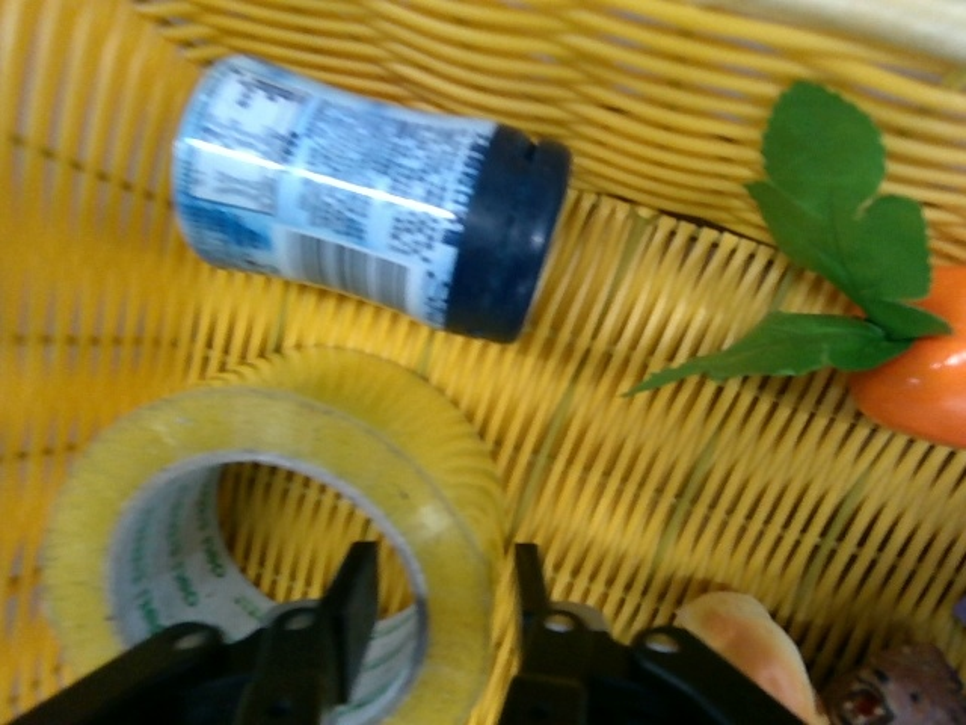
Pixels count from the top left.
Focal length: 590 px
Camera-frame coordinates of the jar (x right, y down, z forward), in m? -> (-0.025, -0.035, 0.116)
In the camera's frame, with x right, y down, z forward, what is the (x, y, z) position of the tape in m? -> (-0.024, 0.016, 0.128)
